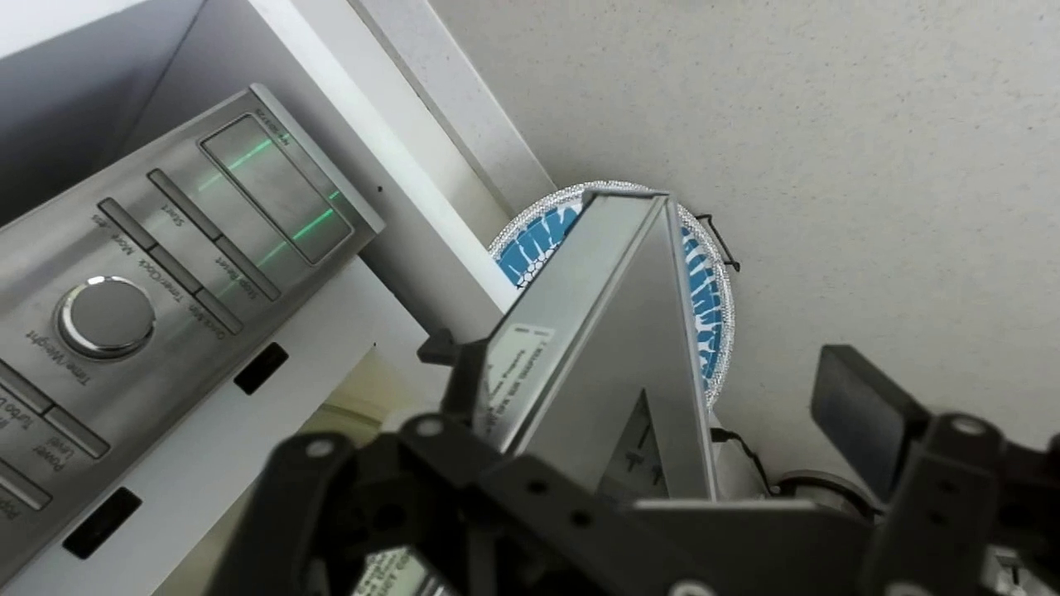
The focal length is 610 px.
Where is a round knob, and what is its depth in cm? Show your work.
Position in the image: (104, 309)
Edge pixels: (106, 276), (106, 358)
Size in the image = 358 − 276 = 82 px
True size ≈ 2.9 cm
Depth = focal length × true size ÷ size in the image = 610 × 2.9 ÷ 82 = 21.6 cm
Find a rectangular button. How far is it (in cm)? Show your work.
Position in the image: (93, 445)
Edge pixels: (50, 410), (103, 453)
Size in the image = √((103 − 50)² + (453 − 410)²) = 68 px
True size ≈ 2.2 cm
Depth = focal length × true size ÷ size in the image = 610 × 2.2 ÷ 68 = 19.7 cm
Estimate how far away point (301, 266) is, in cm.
27.6
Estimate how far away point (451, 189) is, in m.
0.822
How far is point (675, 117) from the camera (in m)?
0.773
